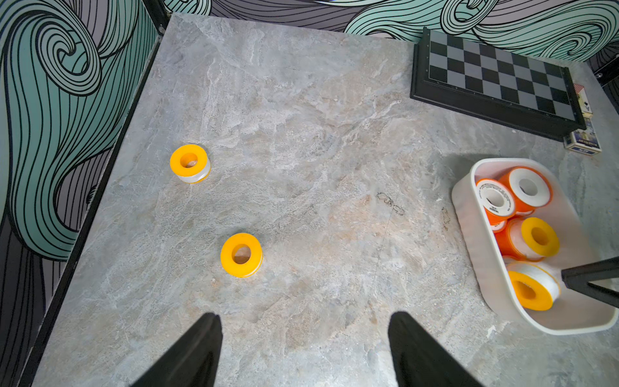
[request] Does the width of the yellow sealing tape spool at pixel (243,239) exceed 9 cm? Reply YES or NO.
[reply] NO
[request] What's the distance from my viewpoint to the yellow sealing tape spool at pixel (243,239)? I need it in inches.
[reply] 13.0
